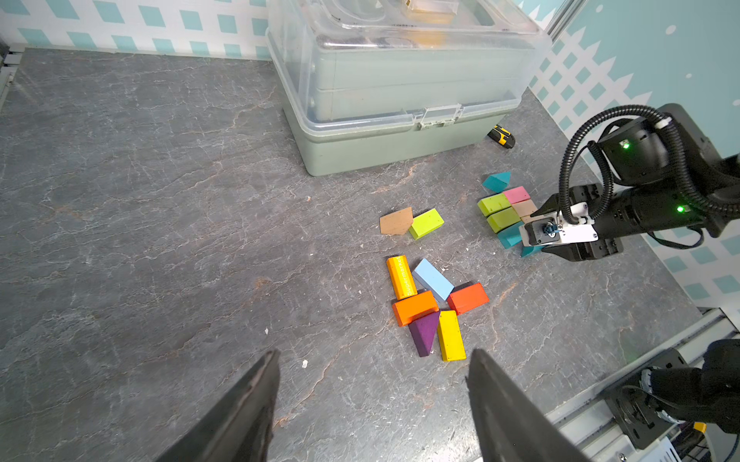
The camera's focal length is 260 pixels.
Measured from the camera, the spot at pixel (452, 377) is 34.3 centimeters away.
Measured from the camera, the spot at pixel (596, 248) is 35.7 centimeters away.
Measured from the camera, the spot at pixel (549, 371) is 37.9 centimeters away.
Measured from the camera, the spot at pixel (391, 253) is 40.7 centimeters away.
